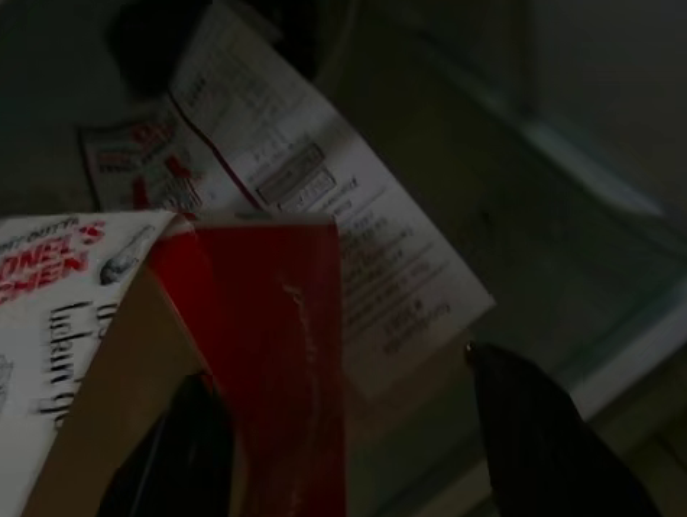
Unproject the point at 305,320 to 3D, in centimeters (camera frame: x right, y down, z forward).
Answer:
(-0.8, 1.2, 11.5)

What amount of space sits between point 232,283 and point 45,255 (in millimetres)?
40

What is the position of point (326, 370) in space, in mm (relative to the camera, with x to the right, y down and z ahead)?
(-4, 22, 116)

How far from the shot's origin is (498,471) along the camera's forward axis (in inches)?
3.89

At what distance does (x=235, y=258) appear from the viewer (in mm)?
103

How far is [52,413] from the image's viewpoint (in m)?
0.094

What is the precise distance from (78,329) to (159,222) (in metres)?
0.024

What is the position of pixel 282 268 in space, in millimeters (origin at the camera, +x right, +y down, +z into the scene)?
(-12, 2, 113)

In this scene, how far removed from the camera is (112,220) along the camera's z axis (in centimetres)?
10.5

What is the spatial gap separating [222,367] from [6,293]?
4.8cm

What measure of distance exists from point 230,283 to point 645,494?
0.224ft

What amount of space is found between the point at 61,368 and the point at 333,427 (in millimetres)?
51

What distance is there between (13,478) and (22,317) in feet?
0.096

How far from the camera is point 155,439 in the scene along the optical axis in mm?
85

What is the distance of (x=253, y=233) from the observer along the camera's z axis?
11.0 cm

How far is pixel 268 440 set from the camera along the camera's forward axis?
0.333 ft

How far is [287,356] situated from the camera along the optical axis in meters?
0.109

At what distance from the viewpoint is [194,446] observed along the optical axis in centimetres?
8.5
